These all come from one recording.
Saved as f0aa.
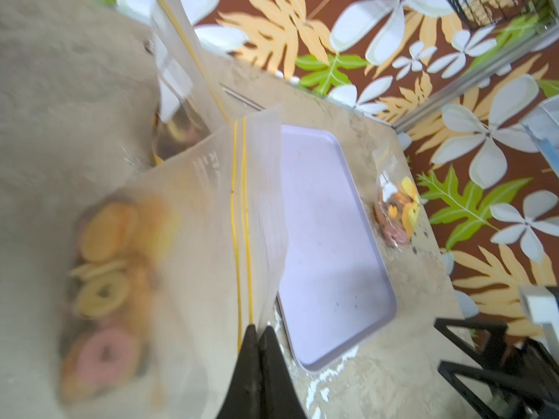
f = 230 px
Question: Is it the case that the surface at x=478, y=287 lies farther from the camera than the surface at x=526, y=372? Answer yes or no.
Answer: yes

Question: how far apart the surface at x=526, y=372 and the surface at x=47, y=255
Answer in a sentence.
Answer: The segment joining the surface at x=526, y=372 and the surface at x=47, y=255 has a length of 20.2 in.

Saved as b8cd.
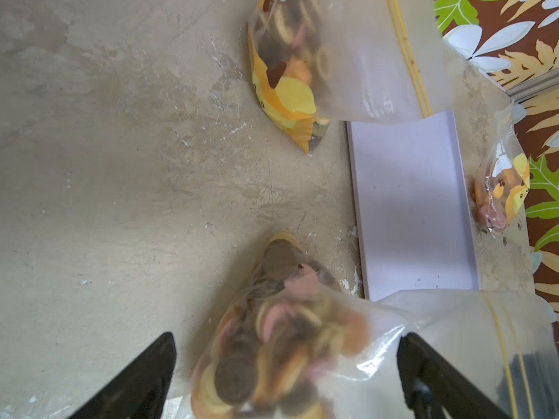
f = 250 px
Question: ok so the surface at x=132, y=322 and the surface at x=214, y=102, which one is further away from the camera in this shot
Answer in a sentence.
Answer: Given the surface at x=132, y=322 and the surface at x=214, y=102, the farther one from the lens is the surface at x=214, y=102.

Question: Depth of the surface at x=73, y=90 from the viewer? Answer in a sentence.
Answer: In camera coordinates, the surface at x=73, y=90 has a depth of 7.6 in.

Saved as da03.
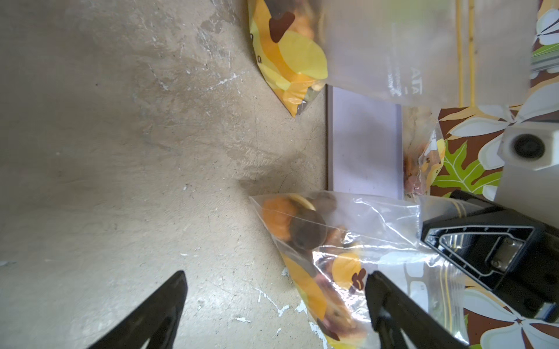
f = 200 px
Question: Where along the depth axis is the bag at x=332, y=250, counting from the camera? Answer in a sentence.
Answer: The camera is separated from the bag at x=332, y=250 by 6.4 in.

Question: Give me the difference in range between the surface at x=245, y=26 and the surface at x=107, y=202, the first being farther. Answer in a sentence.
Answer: Seen from the camera, the surface at x=245, y=26 lies further off than the surface at x=107, y=202 by about 2.7 in.

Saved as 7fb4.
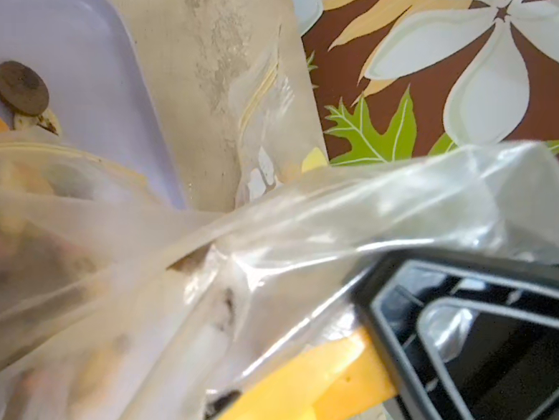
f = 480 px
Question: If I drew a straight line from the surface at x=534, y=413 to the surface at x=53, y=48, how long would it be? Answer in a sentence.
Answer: The direct distance between the surface at x=534, y=413 and the surface at x=53, y=48 works out to 10.8 in.

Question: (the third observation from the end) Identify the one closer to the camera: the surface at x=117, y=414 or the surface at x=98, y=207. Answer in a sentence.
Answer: Looking at the surface at x=117, y=414 and the surface at x=98, y=207, the camera sits closer to the surface at x=117, y=414.

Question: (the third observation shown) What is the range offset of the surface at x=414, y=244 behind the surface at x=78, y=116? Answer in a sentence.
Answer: Relative to the camera, the surface at x=414, y=244 is deeper than the surface at x=78, y=116 by 2.6 in.

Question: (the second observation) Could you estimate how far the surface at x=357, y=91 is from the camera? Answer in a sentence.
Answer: From where the picture was taken, the surface at x=357, y=91 is about 6.7 in away.

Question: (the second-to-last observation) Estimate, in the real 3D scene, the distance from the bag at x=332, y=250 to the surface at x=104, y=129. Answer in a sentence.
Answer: The distance separating the bag at x=332, y=250 and the surface at x=104, y=129 is roughly 7.2 in.

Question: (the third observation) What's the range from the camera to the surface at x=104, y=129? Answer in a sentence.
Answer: The estimated depth of the surface at x=104, y=129 from the camera is 4.9 in.

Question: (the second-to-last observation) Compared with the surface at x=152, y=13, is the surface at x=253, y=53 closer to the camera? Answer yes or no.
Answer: no

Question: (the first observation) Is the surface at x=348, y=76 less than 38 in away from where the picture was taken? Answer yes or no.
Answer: yes

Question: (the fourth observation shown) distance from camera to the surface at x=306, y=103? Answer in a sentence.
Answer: Along the camera's viewing axis, the surface at x=306, y=103 is 23.7 in out.

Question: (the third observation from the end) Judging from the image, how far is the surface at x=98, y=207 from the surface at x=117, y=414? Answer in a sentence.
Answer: The direct distance between the surface at x=98, y=207 and the surface at x=117, y=414 works out to 6.5 in.

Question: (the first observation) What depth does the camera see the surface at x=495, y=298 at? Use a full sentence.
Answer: The camera's distance to the surface at x=495, y=298 comes out to 25.9 in.

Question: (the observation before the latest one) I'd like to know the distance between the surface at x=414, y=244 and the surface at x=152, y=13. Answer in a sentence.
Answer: The actual distance between the surface at x=414, y=244 and the surface at x=152, y=13 is close to 11.0 in.

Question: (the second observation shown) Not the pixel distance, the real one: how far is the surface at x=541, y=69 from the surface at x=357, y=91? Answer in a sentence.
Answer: The actual distance between the surface at x=541, y=69 and the surface at x=357, y=91 is close to 31.3 in.

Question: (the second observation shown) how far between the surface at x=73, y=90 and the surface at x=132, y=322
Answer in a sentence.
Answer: Between the surface at x=73, y=90 and the surface at x=132, y=322, the distance is 6.7 in.

